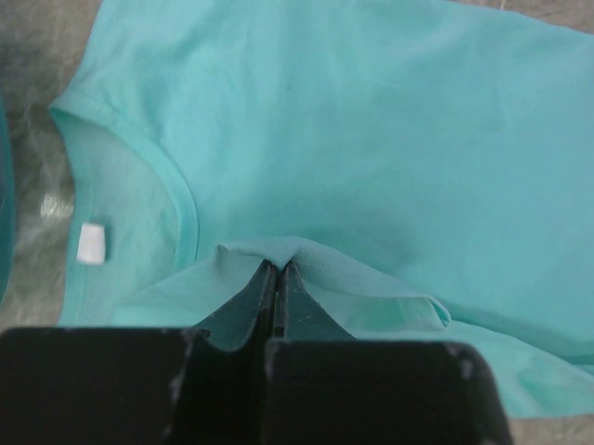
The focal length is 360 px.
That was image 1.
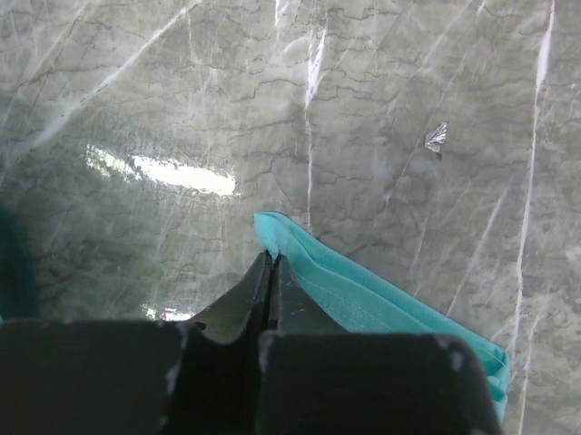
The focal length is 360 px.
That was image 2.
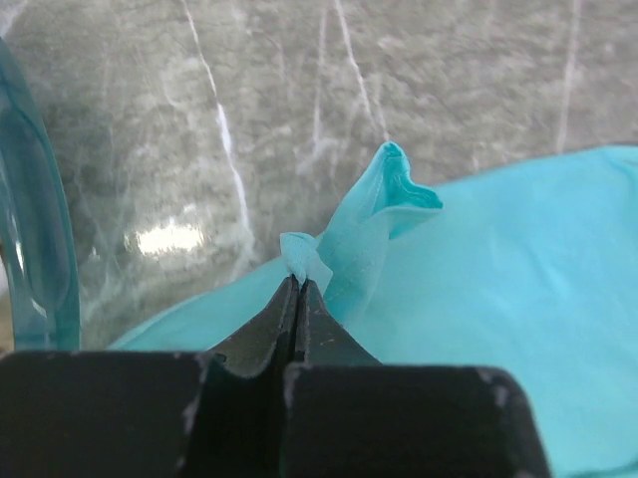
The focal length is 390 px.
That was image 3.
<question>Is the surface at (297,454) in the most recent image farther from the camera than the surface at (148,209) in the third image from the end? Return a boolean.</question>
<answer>false</answer>
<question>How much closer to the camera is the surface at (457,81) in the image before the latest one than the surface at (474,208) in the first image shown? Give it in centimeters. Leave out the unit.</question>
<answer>16.3</answer>
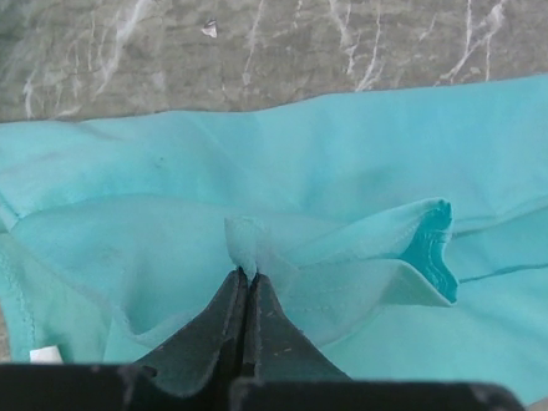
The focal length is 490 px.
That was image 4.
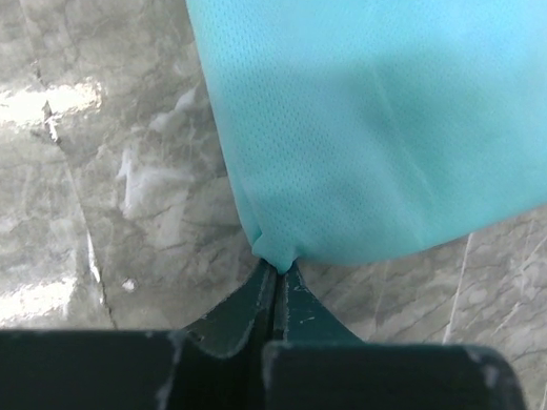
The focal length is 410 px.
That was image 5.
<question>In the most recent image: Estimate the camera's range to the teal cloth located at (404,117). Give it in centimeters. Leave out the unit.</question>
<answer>14.0</answer>
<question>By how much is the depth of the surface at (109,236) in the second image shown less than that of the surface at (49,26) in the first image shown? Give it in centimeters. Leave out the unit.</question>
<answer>8.7</answer>
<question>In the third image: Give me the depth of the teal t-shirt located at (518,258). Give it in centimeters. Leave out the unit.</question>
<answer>29.5</answer>
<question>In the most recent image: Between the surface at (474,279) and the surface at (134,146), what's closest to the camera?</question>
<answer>surface at (134,146)</answer>
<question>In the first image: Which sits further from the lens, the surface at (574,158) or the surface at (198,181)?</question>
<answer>surface at (574,158)</answer>
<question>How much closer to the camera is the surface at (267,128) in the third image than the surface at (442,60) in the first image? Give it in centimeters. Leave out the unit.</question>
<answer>4.7</answer>
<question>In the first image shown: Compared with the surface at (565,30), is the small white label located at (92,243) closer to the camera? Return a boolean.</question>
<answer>true</answer>
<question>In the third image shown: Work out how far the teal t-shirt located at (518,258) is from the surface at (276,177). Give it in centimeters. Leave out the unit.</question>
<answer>19.2</answer>
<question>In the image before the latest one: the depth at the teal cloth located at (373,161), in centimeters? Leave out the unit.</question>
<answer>31.8</answer>
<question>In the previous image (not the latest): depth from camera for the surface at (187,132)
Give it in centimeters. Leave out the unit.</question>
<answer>28.1</answer>
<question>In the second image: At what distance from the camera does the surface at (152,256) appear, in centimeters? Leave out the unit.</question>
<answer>15.0</answer>
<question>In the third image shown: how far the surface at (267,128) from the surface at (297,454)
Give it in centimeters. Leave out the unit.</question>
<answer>24.4</answer>
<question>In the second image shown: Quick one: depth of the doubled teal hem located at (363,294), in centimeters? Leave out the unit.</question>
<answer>15.7</answer>
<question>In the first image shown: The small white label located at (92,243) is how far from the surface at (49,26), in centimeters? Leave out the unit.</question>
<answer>14.5</answer>
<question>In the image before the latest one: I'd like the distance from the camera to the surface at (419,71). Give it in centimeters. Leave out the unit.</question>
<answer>35.3</answer>
